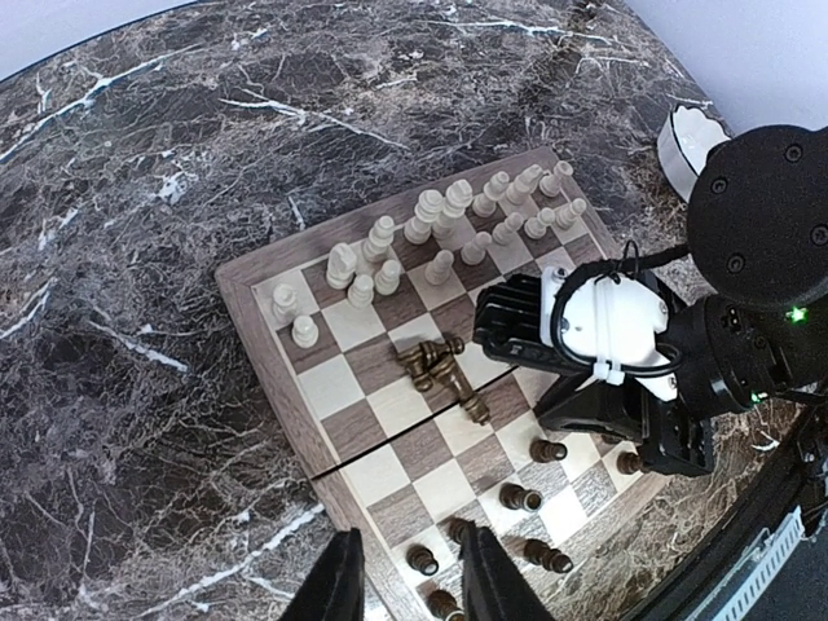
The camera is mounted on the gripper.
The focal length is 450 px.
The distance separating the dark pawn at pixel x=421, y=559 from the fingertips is sixteen centimetres.
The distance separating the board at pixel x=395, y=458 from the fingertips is sixteen centimetres.
